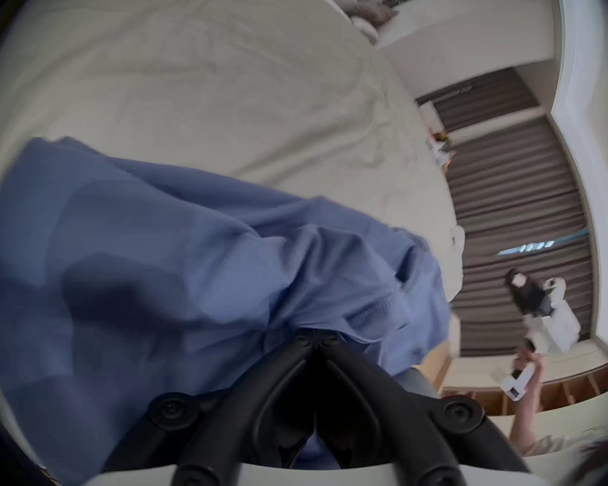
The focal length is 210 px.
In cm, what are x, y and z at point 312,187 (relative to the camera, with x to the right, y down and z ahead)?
(0.6, -4.6, 16.6)

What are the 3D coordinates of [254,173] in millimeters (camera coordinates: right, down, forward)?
(-32, -44, 127)

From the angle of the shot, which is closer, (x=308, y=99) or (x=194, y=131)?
(x=194, y=131)

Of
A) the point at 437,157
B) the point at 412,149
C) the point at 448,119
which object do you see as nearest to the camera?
the point at 412,149

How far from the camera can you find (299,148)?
0.161 m

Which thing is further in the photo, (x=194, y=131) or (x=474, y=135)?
(x=474, y=135)

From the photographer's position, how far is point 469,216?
7.653 ft

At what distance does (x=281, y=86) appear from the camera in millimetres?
158

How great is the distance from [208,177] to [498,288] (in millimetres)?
3338

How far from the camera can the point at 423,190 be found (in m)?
0.438

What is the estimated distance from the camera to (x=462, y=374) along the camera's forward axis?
1.641m

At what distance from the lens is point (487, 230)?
2125 millimetres

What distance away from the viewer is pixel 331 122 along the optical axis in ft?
0.668

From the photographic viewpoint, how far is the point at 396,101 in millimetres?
493

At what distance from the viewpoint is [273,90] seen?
5.92 inches

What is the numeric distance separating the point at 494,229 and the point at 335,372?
3.261 meters

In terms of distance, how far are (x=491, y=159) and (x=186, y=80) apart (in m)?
3.561

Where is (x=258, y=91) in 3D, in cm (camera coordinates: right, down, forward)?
(-3.9, -12.3, 13.9)

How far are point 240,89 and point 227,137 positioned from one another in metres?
0.051

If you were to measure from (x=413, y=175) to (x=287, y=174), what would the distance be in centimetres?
37.3

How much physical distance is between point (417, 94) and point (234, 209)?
2524mm

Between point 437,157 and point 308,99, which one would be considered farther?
point 437,157

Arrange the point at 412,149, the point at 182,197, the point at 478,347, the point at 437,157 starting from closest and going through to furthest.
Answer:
the point at 182,197, the point at 412,149, the point at 437,157, the point at 478,347
